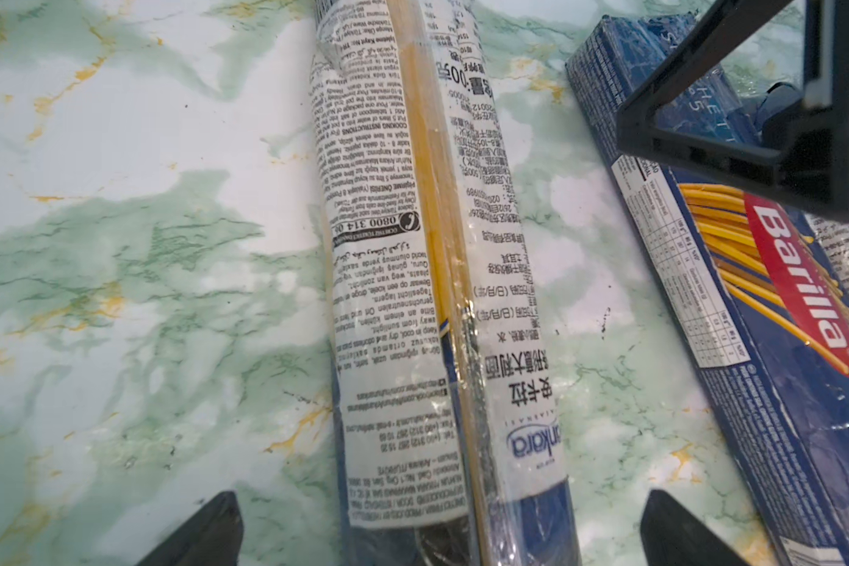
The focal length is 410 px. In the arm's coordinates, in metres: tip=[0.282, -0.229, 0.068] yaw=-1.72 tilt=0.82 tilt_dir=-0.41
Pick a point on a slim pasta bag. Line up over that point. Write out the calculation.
Slim pasta bag: pixel (460, 533)
Going straight down, the gripper lands at: (409, 493)
Gap right in the picture ≈ 0.015 m
Gap up in the picture ≈ -0.010 m
Picture right, in the arm's axes = (cos(yaw), sin(yaw)) = (cos(-1.72), sin(-1.72)) = (-0.149, -0.989)
Picture up, in the arm's axes = (-sin(yaw), cos(yaw)) = (0.989, -0.149)
Move = gap right × picture right + gap up × picture up = 0.015 × (-0.149, -0.989) + (-0.010) × (0.989, -0.149) = (-0.012, -0.013) m
New position = tip + move = (0.282, -0.229) + (-0.012, -0.013) = (0.270, -0.242) m
Distance to move = √((-0.012)² + (-0.013)²) = 0.018 m
Already lined up (within 0.02 m)? 0.018 < 0.02, so yes
